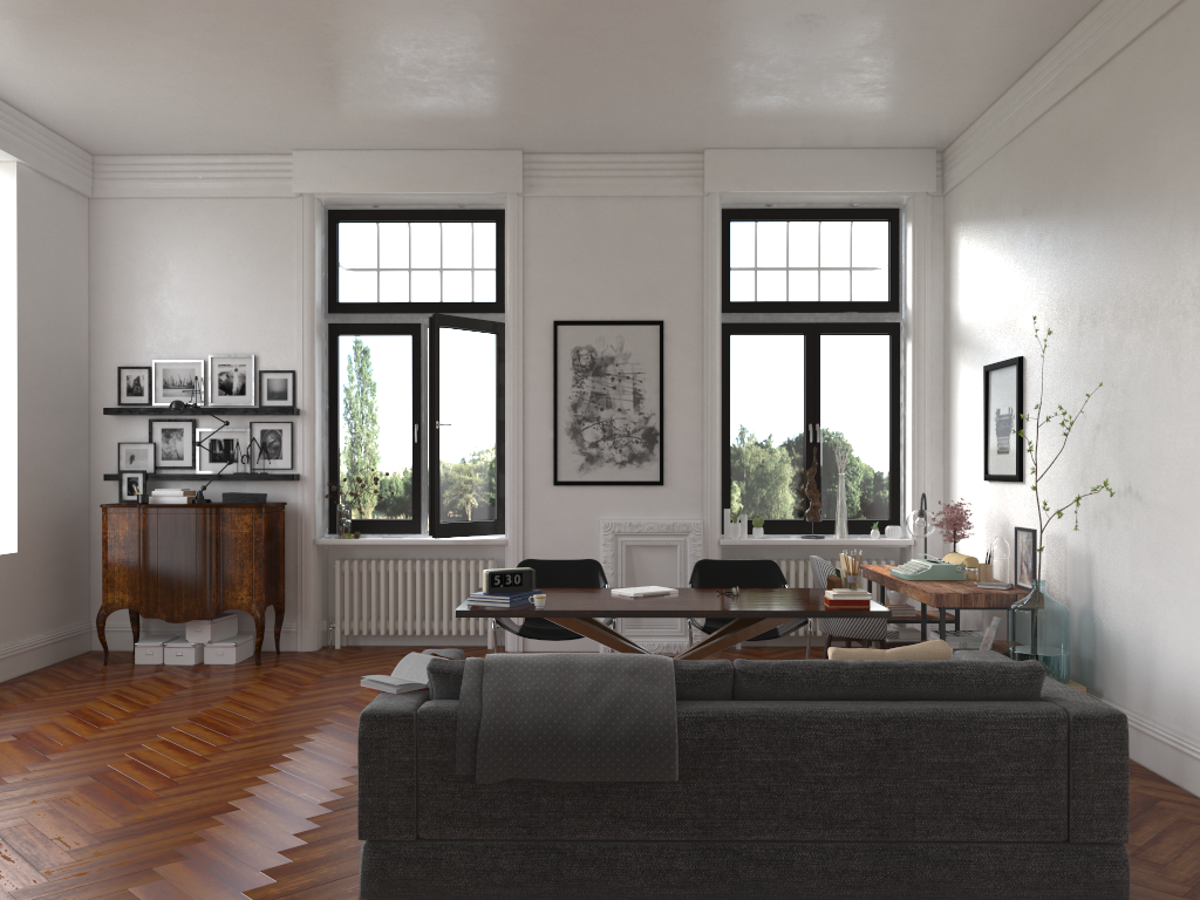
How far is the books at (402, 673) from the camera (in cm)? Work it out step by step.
Opposite edges: (372, 689), (444, 652)
Actual span ≈ 31.0 cm
Span in the image = sqrt((444 - 372)^2 + (689 - 652)^2) = 81 px
Focal length ≈ 1040 px
Depth = focal length * actual span / span in the image = 1040 * 31.0 / 81 = 398.0 cm
